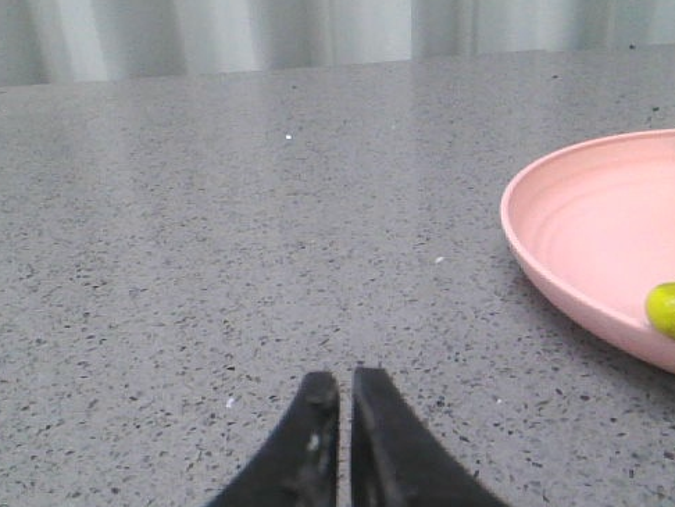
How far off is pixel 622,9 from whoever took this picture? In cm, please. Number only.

64.2

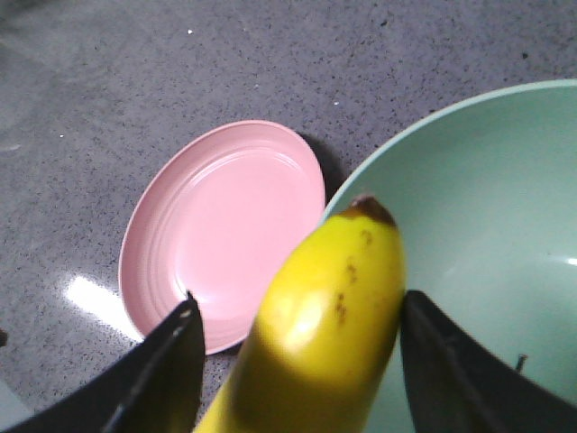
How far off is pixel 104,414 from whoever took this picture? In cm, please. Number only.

6.8

